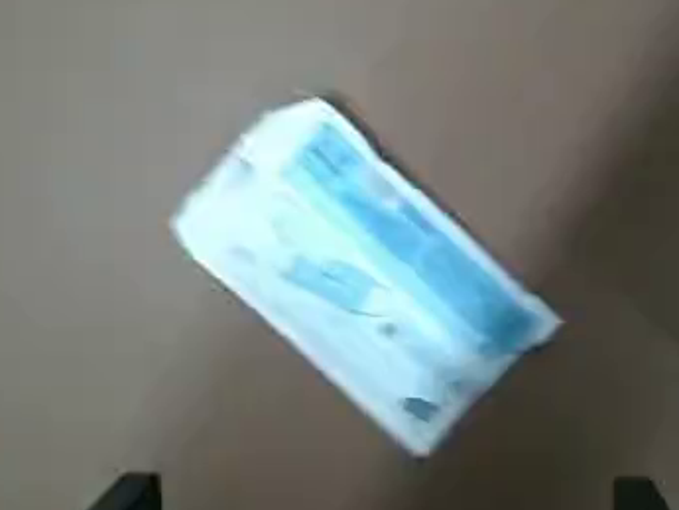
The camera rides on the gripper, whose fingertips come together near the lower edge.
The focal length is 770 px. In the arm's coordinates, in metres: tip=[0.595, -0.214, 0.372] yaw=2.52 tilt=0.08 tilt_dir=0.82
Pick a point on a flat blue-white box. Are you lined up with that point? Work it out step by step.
Flat blue-white box: pixel (361, 274)
Where the gripper would land: (434, 206)
Offset right in the image ~ -0.050 m
Offset up in the image ~ -0.044 m
Image right, in the arm's axes = (cos(yaw), sin(yaw)) = (cos(2.52), sin(2.52)) = (-0.813, 0.582)
Image up, in the arm's axes = (-sin(yaw), cos(yaw)) = (-0.582, -0.813)
Move = offset right * image right + offset up * image up = -0.050 * (-0.813, 0.582) + (-0.044) * (-0.582, -0.813) = (0.066, 0.007) m
Target = tip + move = (0.595, -0.214) + (0.066, 0.007) = (0.661, -0.207) m
Length of the move = sqrt(0.066**2 + 0.007**2) = 0.066 m
Lined up (within 0.02 m)? 0.066 >= 0.02, so no
